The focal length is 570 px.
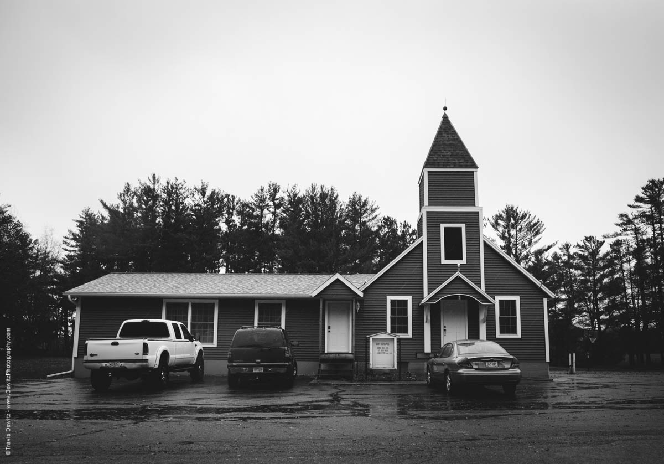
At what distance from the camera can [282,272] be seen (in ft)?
170

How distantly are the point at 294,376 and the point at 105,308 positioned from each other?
10430mm

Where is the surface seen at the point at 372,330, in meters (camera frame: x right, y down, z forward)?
(1.67, 4.08, 23.64)

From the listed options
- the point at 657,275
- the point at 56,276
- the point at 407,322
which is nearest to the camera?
the point at 407,322

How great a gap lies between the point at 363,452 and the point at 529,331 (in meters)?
17.6

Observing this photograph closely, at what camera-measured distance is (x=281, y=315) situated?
24297 mm

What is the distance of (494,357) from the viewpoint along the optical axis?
1438 cm

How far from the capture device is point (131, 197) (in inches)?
2338

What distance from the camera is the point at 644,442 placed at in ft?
26.5

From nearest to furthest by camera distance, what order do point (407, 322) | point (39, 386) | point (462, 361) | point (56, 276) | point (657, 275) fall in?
point (462, 361)
point (39, 386)
point (407, 322)
point (657, 275)
point (56, 276)

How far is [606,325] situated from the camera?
173ft

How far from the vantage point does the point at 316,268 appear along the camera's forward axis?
48.0m

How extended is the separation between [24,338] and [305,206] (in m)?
30.2

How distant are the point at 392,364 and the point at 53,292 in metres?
46.3

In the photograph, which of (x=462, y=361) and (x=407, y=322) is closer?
(x=462, y=361)

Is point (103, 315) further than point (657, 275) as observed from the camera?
No

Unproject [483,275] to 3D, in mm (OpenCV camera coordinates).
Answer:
(6290, 1805, 23656)

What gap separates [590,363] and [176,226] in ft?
135

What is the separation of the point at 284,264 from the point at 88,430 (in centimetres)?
4099

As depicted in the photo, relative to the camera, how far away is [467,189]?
24078 millimetres

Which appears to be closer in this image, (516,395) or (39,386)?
(516,395)

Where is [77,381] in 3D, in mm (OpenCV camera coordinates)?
(-9261, 5440, 20688)

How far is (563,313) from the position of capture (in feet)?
188
